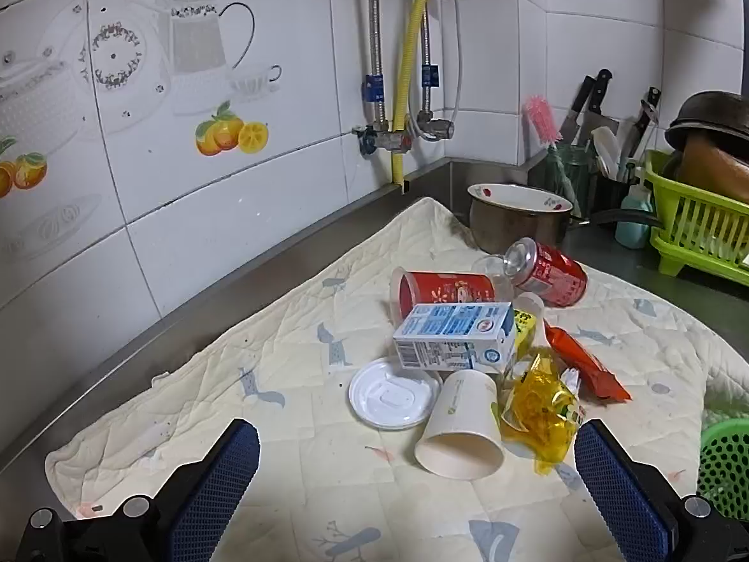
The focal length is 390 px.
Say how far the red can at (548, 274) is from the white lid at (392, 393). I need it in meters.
That's roughly 0.241 meters.
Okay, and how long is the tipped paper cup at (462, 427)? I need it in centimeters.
Maybe 9.9 centimeters.
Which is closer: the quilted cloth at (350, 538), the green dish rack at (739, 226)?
The quilted cloth is closest.
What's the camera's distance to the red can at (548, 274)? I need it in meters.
About 0.472 meters.
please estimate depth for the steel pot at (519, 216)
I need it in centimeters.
It's roughly 59.0 centimeters from the lens.
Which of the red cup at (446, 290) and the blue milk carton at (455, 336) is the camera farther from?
the red cup
